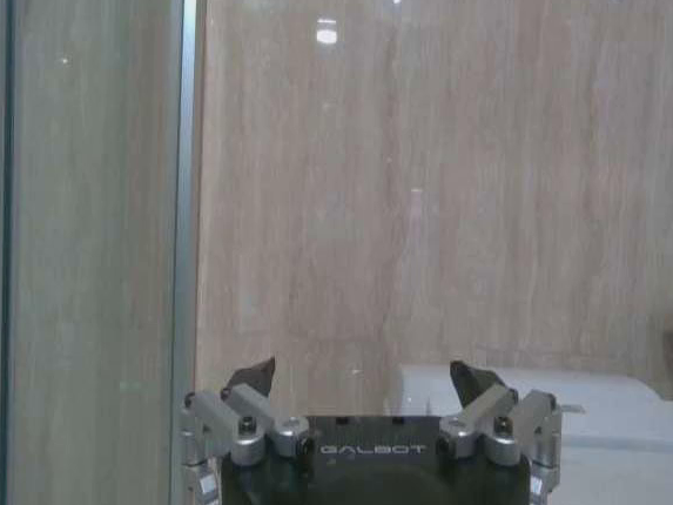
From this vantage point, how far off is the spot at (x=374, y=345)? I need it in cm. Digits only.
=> 71.5
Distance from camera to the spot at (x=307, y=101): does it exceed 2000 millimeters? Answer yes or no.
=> No
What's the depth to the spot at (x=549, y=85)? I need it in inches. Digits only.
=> 28.7
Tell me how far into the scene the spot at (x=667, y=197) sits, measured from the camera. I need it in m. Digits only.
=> 0.724
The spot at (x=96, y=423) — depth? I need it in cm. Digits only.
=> 68.5
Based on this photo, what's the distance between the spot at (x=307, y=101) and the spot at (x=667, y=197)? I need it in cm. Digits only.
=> 72.1
